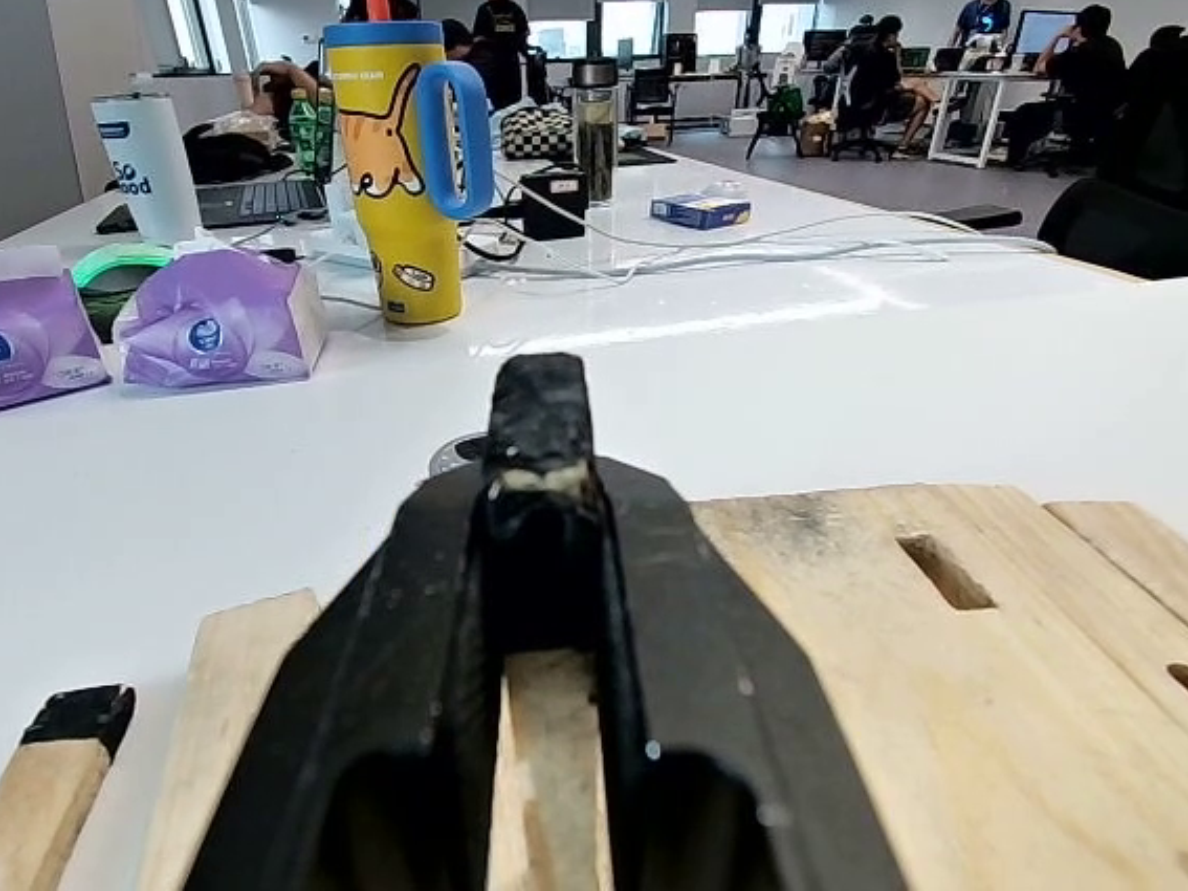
Input: More than 4.1 cm wide: is that true of the yellow cup at pixel (392,72)?
Output: yes
Input: Camera-to-yellow cup at pixel (392,72) range?
Output: 38.6 cm
